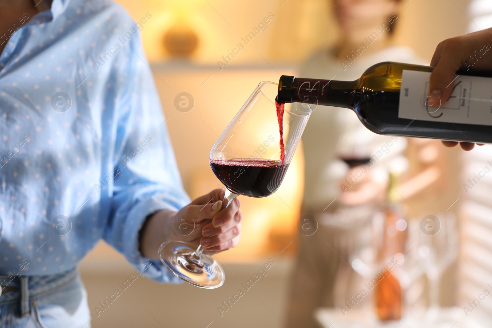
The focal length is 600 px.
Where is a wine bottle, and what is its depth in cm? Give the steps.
Location: (389, 256)
Edge pixels: (387, 319), (395, 173)
Span in the image = √((395 - 387)² + (319 - 173)²) = 146 px
True span ≈ 29.4 cm
Distance from the camera = focal length · true span / span in the image = 600 · 29.4 / 146 = 120.8 cm
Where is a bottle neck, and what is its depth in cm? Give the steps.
Location: (318, 91)
Edge pixels: (278, 89), (356, 93)
Span in the image = √((356 - 278)² + (93 - 89)²) = 78 px
True span ≈ 8.4 cm
Distance from the camera = focal length · true span / span in the image = 600 · 8.4 / 78 = 64.6 cm
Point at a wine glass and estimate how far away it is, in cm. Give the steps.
Location: (244, 171)
Edge pixels: (184, 278), (277, 84)
Span in the image = √((277 - 184)² + (278 - 84)²) = 215 px
True span ≈ 23.8 cm
Distance from the camera = focal length · true span / span in the image = 600 · 23.8 / 215 = 66.4 cm
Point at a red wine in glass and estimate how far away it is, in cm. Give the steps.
Location: (250, 175)
Edge pixels: (212, 170), (283, 179)
Span in the image = √((283 - 212)² + (179 - 170)²) = 72 px
True span ≈ 7.9 cm
Distance from the camera = focal length · true span / span in the image = 600 · 7.9 / 72 = 65.8 cm
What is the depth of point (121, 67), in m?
0.810
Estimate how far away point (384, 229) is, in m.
1.218
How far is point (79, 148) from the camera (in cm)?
76.6
